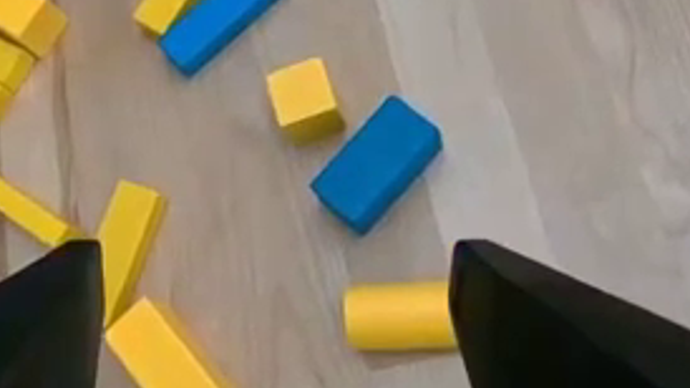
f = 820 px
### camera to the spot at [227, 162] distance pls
Looks like 432 mm.

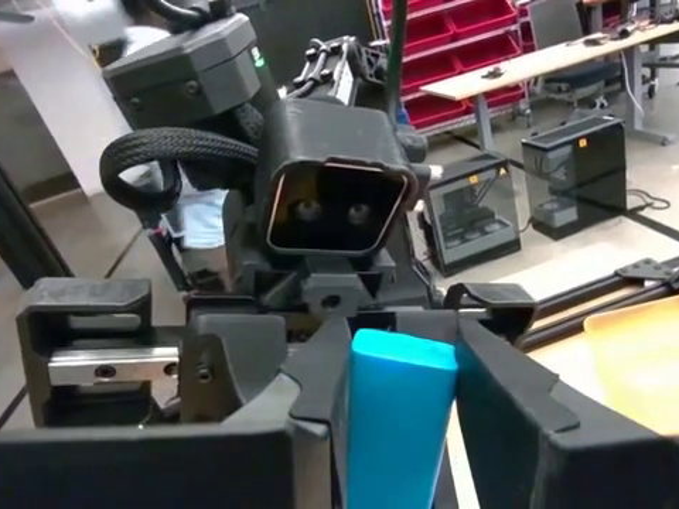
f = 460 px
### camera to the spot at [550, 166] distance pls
Looks like 2235 mm.

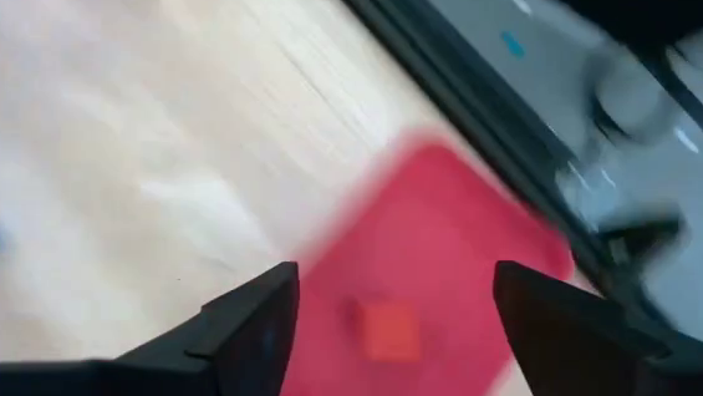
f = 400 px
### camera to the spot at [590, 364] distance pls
Looks like 67 mm.

